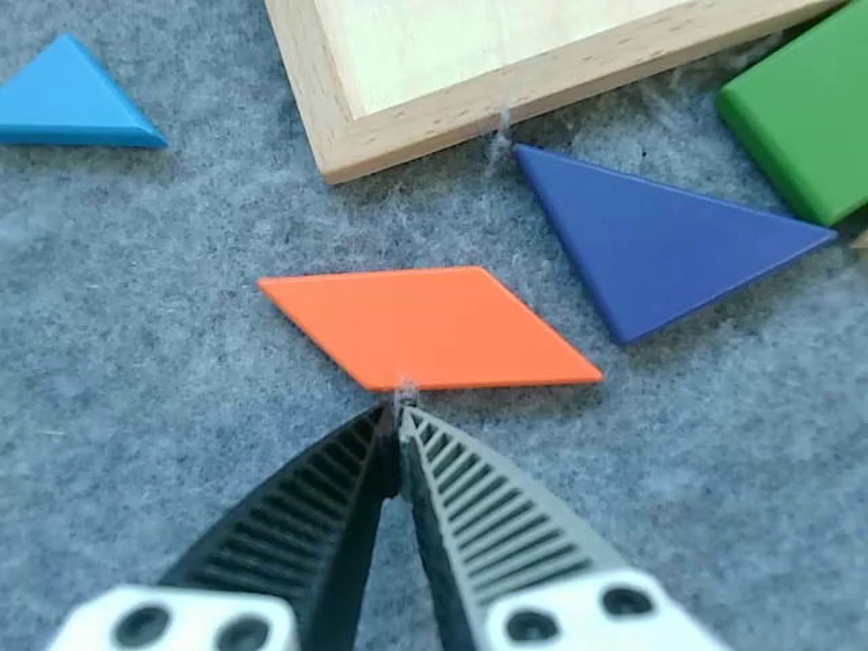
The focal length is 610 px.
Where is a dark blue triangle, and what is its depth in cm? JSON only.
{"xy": [651, 236], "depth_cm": 12.3}
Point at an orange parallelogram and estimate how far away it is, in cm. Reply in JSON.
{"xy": [426, 326], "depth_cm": 12.6}
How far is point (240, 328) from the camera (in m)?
0.14
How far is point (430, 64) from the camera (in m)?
0.14
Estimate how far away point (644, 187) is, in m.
0.12
